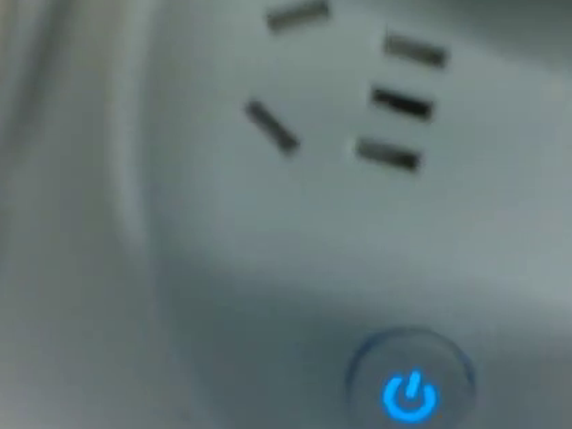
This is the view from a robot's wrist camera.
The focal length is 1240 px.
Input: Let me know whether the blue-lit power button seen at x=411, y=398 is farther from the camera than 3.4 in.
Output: yes
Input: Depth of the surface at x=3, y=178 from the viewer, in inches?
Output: 7.1
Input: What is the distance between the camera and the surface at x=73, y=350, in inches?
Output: 7.4
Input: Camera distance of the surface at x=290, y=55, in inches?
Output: 5.6
